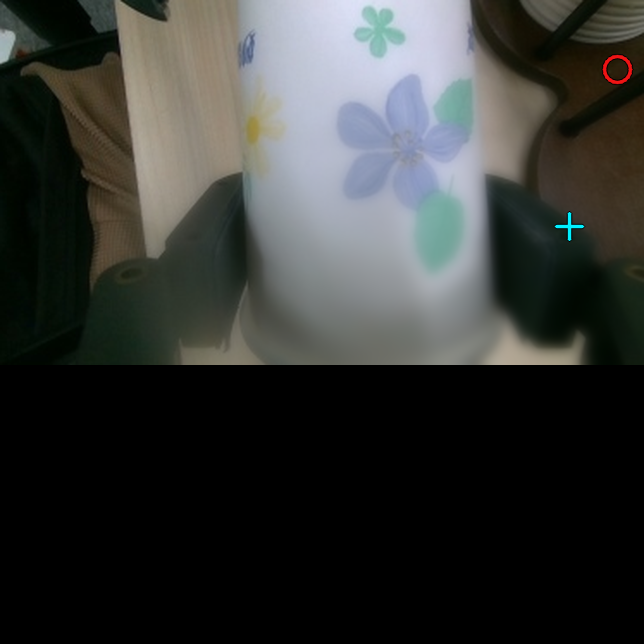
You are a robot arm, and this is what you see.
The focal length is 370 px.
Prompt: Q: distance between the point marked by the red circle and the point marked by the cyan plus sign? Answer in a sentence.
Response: The real-world distance between the point marked by the red circle and the point marked by the cyan plus sign is approximately 14.7 centimeters.

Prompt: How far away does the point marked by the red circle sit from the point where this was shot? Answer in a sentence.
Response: The point marked by the red circle sits 16.5 centimeters from the camera.

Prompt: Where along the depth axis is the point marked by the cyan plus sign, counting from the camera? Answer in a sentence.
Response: The point marked by the cyan plus sign appears at a camera distance of 6.4 centimeters.

